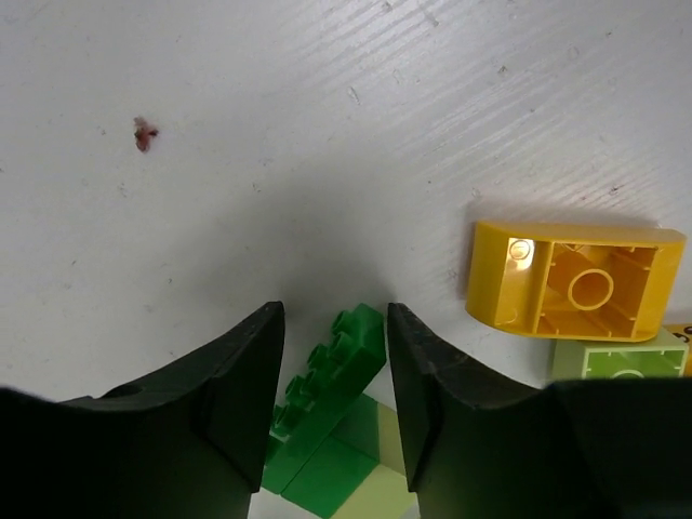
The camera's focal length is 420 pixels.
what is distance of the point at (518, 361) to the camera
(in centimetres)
About 15.6 cm

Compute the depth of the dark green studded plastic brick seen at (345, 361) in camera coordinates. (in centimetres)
About 12.9 cm

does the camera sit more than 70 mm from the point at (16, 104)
Yes

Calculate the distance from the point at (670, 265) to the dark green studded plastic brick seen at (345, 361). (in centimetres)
About 10.0 cm

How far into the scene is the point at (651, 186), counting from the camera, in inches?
About 5.3 in

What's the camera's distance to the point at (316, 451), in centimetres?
About 13.5 cm

